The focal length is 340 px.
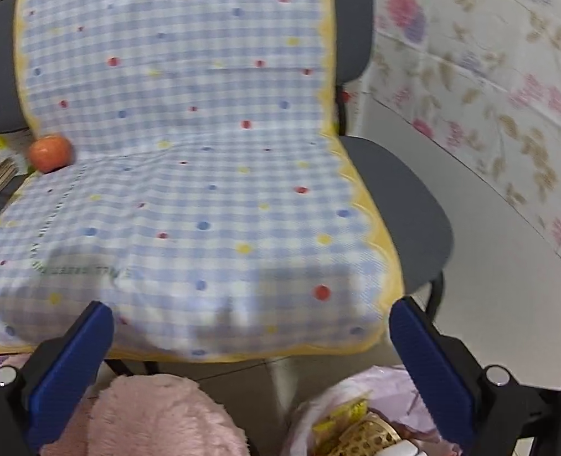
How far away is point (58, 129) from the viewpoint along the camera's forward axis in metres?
0.526

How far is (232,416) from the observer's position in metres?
0.653

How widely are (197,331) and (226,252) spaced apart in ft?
0.299

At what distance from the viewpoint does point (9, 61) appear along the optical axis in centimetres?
42.7

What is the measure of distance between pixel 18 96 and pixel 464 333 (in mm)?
1085

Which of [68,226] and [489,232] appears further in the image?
[489,232]

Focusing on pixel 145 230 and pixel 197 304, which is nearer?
pixel 197 304

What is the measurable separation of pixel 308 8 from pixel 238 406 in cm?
79.4

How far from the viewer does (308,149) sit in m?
0.555

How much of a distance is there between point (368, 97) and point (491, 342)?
27.92 inches

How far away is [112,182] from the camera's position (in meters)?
0.463

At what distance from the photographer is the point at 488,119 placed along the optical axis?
1.738 feet

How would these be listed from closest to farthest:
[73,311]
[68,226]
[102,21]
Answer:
[73,311] < [68,226] < [102,21]

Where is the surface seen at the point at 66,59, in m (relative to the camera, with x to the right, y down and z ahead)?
(-0.365, -0.289, 0.451)

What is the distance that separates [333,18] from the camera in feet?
1.648

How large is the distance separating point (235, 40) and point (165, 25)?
4.74 inches

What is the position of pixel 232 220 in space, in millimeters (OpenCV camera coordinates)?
(-57, -9, 410)

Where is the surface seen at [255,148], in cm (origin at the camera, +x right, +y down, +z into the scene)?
(-4.1, -13.4, 56.3)

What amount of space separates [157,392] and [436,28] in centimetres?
77.1

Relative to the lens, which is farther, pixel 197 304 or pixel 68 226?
pixel 68 226

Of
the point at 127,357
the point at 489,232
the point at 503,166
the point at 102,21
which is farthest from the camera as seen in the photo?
the point at 489,232

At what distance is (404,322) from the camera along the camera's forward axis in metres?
0.106

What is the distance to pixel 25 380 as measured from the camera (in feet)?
0.199
